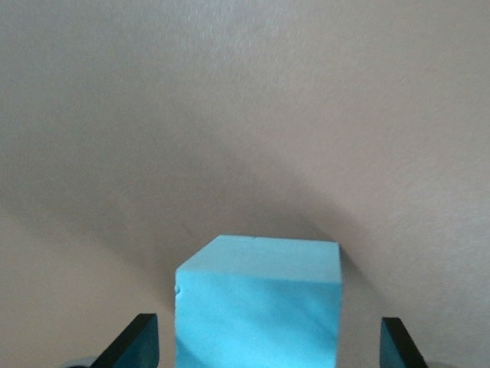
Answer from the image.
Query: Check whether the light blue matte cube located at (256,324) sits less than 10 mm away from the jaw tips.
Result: No.
